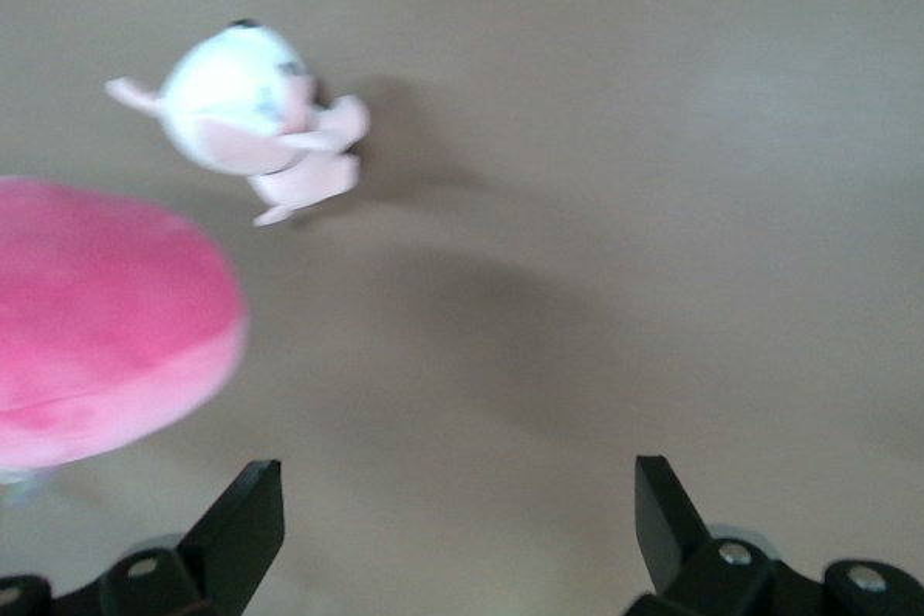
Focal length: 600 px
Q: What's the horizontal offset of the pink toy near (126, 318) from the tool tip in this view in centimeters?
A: left 16.4 cm
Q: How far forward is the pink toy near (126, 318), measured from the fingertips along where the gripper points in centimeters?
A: 12.1 cm
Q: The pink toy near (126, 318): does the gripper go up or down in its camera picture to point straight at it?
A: up
